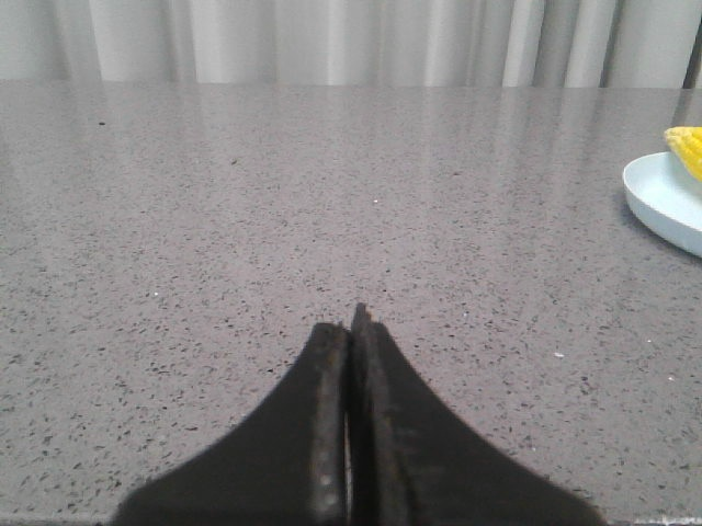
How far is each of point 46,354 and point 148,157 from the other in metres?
0.26

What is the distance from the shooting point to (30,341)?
0.24 meters

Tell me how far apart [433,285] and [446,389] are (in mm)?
75

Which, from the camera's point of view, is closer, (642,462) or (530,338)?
(642,462)

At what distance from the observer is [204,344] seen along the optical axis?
234 millimetres

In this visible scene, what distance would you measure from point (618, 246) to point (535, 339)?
0.12 metres

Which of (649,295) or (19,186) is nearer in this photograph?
(649,295)

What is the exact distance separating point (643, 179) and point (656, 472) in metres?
0.26

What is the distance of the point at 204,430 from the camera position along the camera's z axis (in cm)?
19.2

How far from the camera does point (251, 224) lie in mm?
340

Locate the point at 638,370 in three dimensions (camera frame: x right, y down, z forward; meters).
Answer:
(0.118, 0.054, 0.223)

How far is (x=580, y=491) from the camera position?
172 mm

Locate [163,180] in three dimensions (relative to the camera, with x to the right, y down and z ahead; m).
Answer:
(-0.141, -0.044, 0.405)

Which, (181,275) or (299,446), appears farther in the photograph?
(181,275)

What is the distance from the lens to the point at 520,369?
0.729 feet

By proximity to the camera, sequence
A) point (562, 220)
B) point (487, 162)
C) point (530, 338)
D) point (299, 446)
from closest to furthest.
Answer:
1. point (299, 446)
2. point (530, 338)
3. point (562, 220)
4. point (487, 162)

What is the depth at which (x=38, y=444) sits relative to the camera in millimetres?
186

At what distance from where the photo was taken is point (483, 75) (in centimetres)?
74.4

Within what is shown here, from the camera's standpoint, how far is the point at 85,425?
19.4 centimetres

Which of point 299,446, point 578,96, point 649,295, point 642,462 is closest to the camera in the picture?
point 299,446

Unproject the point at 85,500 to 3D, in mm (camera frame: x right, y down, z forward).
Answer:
(-83, 81, 168)

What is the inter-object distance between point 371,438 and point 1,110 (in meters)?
0.65

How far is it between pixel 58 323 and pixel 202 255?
0.264 feet
